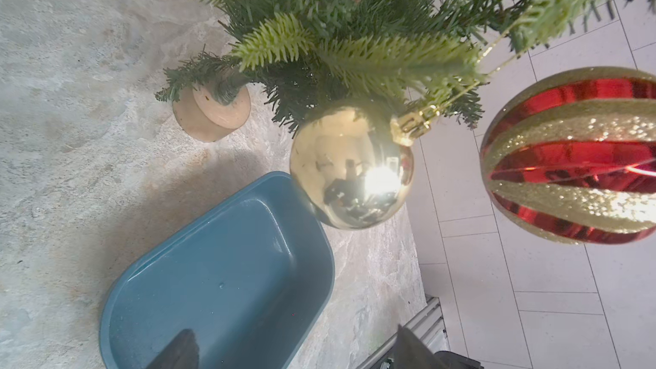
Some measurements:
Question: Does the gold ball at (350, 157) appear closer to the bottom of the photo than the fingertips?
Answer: No.

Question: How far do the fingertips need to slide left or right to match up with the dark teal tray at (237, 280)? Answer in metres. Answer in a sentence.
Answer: Lining my fingers up with the dark teal tray at (237, 280) takes a sideways move of 0.071 metres left.

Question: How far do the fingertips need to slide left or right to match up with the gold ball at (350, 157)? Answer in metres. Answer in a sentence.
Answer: Lining my fingers up with the gold ball at (350, 157) takes a sideways move of 0.021 metres right.

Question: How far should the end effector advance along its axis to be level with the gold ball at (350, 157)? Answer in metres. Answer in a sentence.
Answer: Projected onto the approach axis, the distance from the fingertips to the gold ball at (350, 157) comes to 0.044 metres.

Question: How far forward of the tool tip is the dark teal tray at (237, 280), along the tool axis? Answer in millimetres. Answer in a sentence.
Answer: The remaining forward travel before the fingers are even with the dark teal tray at (237, 280) is 182 millimetres.

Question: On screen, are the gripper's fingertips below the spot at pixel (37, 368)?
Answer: No.

